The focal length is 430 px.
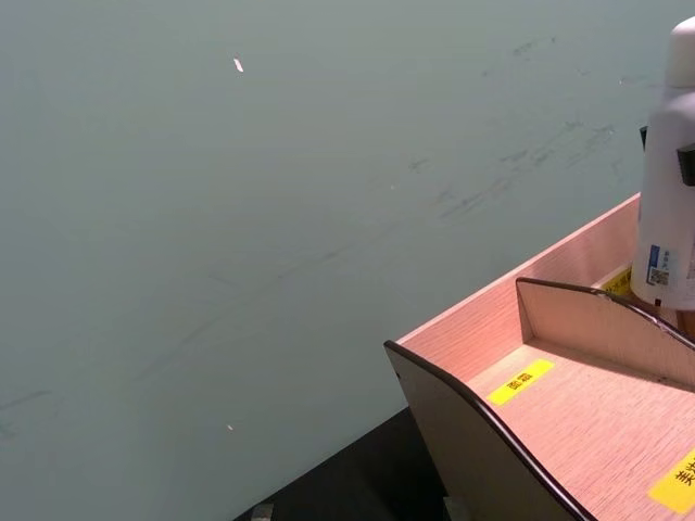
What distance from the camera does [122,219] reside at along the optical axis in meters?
0.332

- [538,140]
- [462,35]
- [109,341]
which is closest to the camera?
[109,341]

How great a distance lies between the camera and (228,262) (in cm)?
36.5

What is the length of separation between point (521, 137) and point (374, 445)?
33.6cm

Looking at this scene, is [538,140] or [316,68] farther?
[538,140]

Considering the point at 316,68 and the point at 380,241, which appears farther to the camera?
the point at 380,241

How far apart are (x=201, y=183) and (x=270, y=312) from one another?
4.98 inches

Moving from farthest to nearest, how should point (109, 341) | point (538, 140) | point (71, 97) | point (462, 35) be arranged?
point (538, 140)
point (462, 35)
point (109, 341)
point (71, 97)

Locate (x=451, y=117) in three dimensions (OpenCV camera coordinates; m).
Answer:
(0.096, -0.128, 0.402)

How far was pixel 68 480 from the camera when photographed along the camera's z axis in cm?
36.1

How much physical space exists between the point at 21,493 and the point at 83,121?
1.010 feet

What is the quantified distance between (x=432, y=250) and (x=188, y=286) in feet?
0.754

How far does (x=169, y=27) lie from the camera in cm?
31.5

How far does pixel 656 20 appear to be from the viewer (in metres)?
0.452

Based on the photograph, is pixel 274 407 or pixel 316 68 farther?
pixel 274 407

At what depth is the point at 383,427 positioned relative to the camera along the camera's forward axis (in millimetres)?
419

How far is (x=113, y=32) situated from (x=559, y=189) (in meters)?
0.435

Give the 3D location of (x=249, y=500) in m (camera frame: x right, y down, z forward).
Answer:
(-0.099, 0.243, 0.418)

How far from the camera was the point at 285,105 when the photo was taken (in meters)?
0.352

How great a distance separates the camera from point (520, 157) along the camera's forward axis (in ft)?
1.428

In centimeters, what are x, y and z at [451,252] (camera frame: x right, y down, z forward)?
(10.3, -0.2, 43.2)

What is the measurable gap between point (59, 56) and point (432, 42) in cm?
29.5

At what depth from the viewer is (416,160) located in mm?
400
